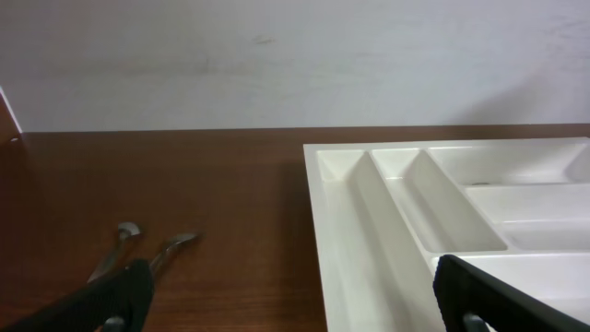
tool tip to the slim metal utensil at pixel column 130, row 230 along axis = 213 mm.
the slim metal utensil at pixel column 130, row 230 left/right from fingers = Left: 197 mm.
sideways offset of the tray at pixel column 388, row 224 from fingertips = Right: 103 mm.
end effector to the tray axial = 199 mm.
